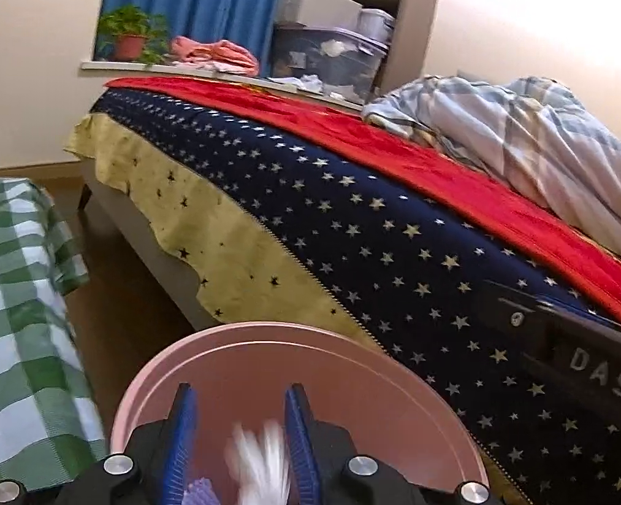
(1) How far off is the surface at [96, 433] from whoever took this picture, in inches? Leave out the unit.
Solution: 6.2
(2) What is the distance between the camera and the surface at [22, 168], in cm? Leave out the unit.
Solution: 114.1
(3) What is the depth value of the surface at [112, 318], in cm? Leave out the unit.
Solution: 73.8
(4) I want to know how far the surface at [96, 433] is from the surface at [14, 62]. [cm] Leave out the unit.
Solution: 146.5
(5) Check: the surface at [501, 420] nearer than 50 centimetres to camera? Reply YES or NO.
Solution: YES
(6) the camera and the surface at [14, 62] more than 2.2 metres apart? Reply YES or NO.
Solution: NO
